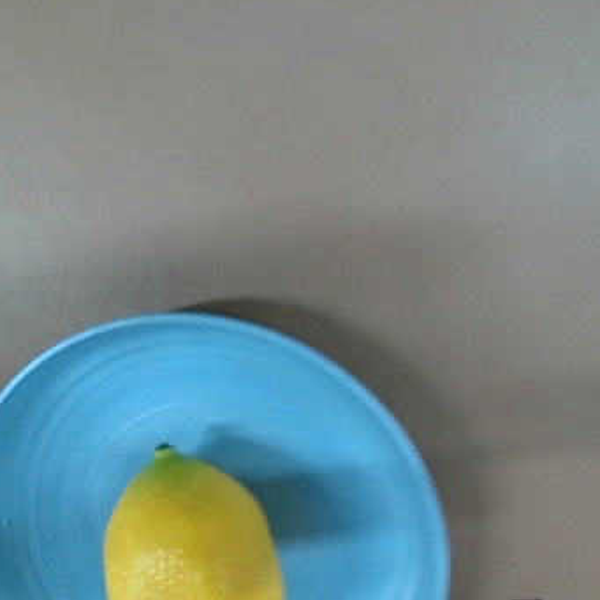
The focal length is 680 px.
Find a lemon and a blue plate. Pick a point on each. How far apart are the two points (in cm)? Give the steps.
Lemon: pixel (194, 572), depth ≈ 23.1 cm
Blue plate: pixel (220, 387), depth ≈ 26.9 cm
Gap in the image plane ≈ 6.1 cm
Depth gap = 26.9 - 23.1 = 3.8 cm
Total distance = √(gap in the image plane² + depth gap²) = √(6.1² + 3.8²) = 7.2 cm
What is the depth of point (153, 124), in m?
0.26
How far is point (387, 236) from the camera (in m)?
0.26
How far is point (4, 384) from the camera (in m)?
0.29
